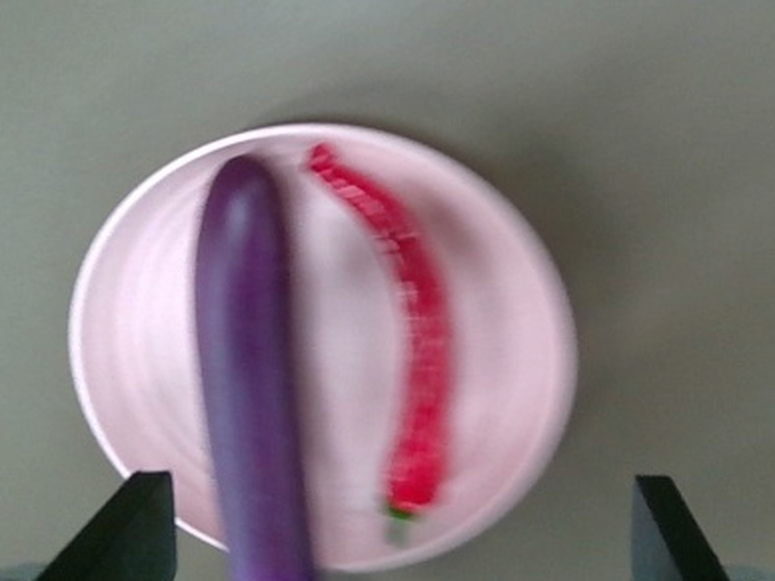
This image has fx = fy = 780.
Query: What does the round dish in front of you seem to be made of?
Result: It looks like it is made of smooth plastic or glazed ceramic.
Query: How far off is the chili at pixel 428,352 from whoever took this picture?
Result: Around 31.2 centimeters.
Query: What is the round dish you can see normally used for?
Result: It is normally used for holding or serving food.
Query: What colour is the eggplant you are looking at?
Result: The eggplant is dark purple.
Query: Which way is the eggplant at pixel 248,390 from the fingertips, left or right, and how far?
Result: 6.6 centimeters to the left to line up with the eggplant at pixel 248,390.
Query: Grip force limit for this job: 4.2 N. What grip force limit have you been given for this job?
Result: The grip force limit is 4.2 N.
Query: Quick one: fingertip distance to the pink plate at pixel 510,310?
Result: 15.4 centimeters away.
